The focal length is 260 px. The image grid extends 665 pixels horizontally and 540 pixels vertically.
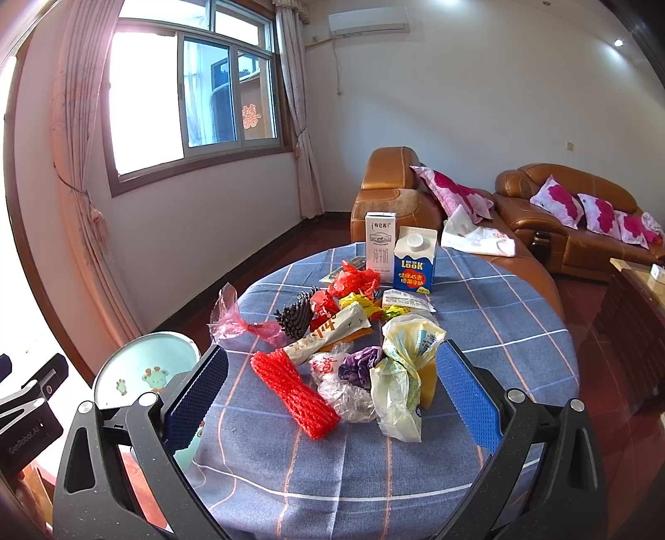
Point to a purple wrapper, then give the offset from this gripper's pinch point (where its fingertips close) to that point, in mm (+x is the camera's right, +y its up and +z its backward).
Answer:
[360, 366], offset (32, -65, -134)

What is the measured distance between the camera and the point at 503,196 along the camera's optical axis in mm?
1890

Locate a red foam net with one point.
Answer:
[295,395]

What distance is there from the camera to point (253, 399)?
0.265 meters

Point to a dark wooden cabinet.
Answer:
(636,316)

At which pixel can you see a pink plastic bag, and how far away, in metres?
[237, 320], 0.345 metres

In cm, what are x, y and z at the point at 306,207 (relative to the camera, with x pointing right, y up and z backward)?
(-24.4, 69.8, -267.6)

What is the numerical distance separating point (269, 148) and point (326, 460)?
2302mm

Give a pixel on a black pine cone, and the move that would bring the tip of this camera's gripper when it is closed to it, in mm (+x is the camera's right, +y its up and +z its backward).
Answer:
(297,316), offset (-43, -23, -215)

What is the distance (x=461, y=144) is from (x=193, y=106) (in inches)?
94.83

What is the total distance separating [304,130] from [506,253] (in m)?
2.194

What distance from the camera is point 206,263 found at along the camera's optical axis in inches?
61.51

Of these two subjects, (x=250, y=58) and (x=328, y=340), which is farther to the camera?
(x=250, y=58)

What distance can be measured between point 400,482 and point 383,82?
2905 millimetres

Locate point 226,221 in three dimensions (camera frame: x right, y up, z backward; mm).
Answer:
(-726, 364, -1698)

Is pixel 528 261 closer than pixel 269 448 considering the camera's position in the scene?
No

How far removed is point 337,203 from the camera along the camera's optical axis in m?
2.825

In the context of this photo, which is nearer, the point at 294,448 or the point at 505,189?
the point at 294,448

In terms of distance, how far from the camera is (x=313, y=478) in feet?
0.575

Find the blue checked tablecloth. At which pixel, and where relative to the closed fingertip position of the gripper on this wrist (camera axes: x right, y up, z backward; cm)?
(499, 316), offset (28.2, -3.6, -22.5)

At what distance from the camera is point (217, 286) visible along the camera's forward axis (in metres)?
1.662

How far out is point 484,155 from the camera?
6.784ft

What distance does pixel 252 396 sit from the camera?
0.888ft
